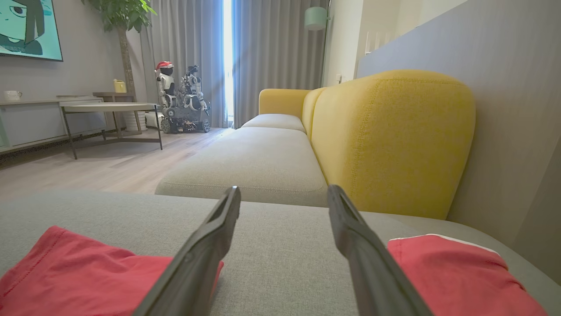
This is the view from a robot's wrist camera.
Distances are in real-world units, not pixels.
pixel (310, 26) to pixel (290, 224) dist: 337 cm.
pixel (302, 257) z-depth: 30 cm.
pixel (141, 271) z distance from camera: 23 cm.
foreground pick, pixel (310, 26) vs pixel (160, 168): Pixel (160, 168).
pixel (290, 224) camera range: 38 cm.
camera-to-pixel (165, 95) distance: 336 cm.
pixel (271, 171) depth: 71 cm.
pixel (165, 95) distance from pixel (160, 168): 219 cm.
